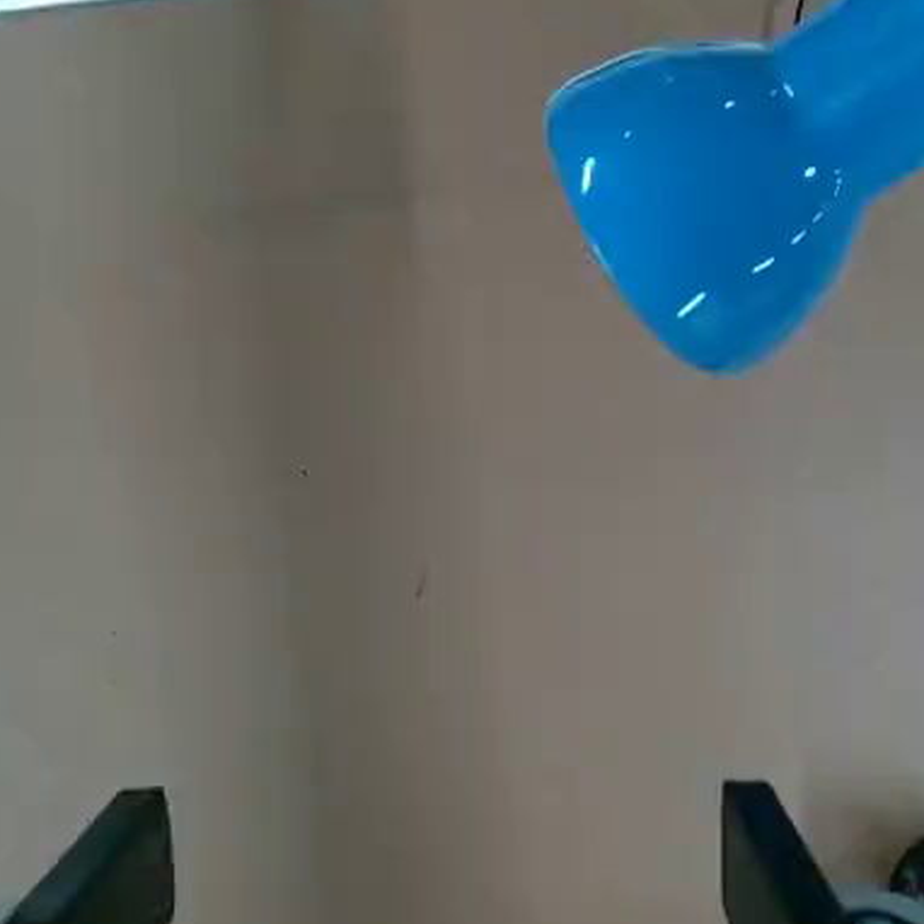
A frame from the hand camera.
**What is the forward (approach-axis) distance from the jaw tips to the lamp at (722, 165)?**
Approx. 123 millimetres.

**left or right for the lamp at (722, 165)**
Right.

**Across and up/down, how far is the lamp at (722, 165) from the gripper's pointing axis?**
69 millimetres to the right and 124 millimetres up.

